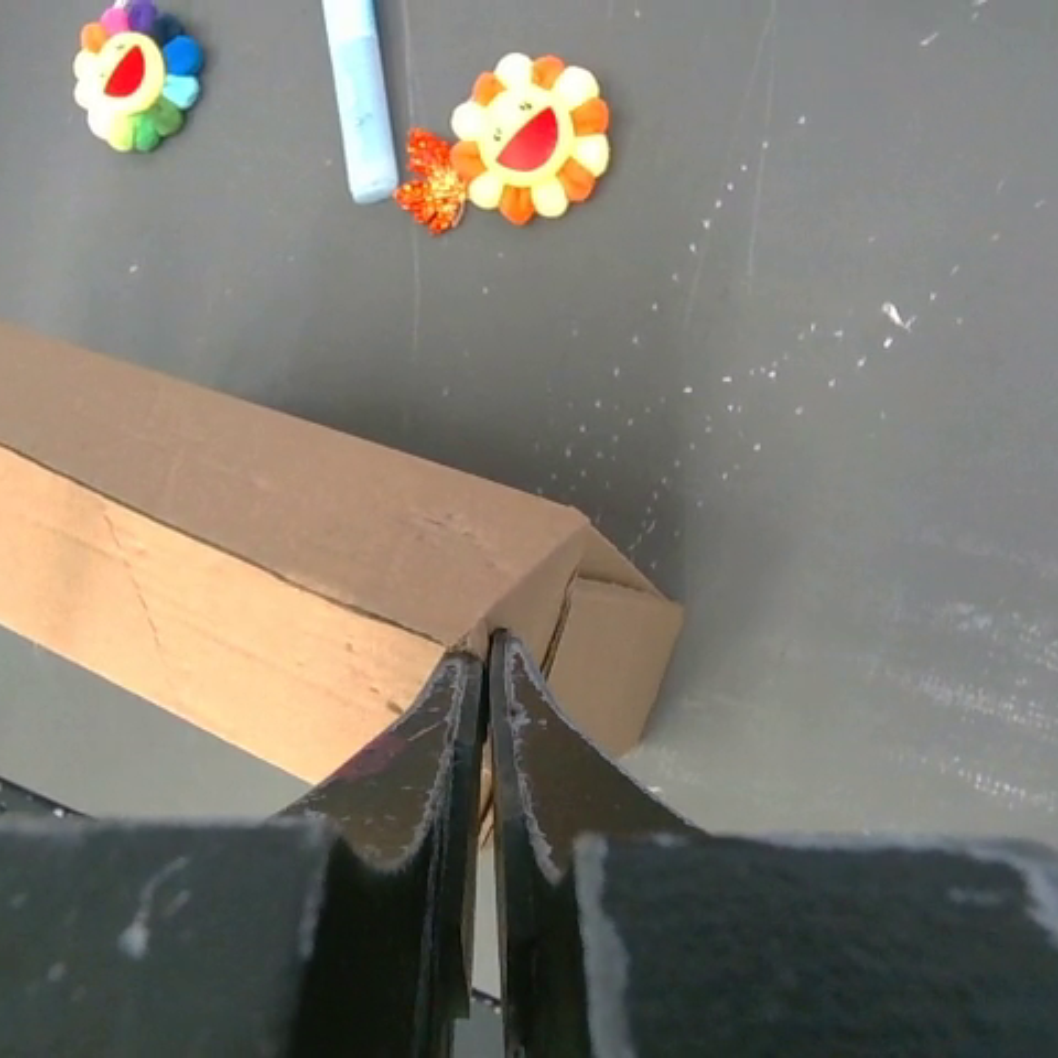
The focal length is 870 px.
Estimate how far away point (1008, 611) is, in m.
0.309
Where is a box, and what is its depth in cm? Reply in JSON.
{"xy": [263, 571], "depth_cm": 16.3}
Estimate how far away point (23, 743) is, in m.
0.465
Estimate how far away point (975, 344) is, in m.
0.315
